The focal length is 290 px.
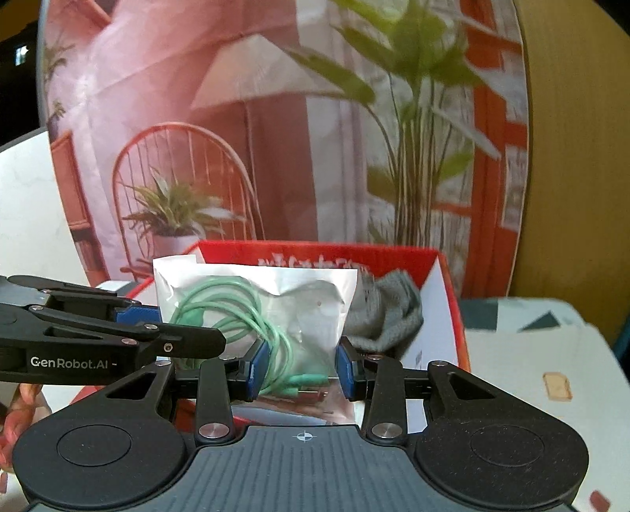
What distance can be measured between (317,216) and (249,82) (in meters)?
0.278

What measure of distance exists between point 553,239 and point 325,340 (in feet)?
1.724

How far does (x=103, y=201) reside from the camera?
645 millimetres

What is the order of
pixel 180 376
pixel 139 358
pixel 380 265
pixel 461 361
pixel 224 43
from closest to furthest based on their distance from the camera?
pixel 180 376 < pixel 139 358 < pixel 461 361 < pixel 380 265 < pixel 224 43

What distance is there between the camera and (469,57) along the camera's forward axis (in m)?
0.320

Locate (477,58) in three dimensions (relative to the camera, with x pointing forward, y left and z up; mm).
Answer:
(316, -276, 347)

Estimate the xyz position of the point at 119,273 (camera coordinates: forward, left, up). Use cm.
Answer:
(75.6, 54.9, 0.5)

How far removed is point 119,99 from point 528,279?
95.8cm

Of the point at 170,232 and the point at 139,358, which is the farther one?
the point at 170,232

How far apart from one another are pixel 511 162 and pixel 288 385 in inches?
19.52

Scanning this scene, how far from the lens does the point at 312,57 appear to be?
0.387 meters

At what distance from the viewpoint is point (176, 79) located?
0.448 metres

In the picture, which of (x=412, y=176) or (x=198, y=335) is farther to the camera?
(x=412, y=176)

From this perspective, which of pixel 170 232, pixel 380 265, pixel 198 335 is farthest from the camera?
pixel 170 232

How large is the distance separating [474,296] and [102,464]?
60.5 centimetres

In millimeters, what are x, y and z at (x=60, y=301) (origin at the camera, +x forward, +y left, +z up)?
(140, 155, -17)

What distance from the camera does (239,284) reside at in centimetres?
15.1

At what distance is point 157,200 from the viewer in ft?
1.947

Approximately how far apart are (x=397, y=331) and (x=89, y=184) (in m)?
0.829

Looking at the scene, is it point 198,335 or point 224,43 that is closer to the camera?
point 198,335

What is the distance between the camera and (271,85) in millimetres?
426

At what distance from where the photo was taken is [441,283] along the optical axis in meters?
0.252

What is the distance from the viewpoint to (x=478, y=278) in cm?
49.7
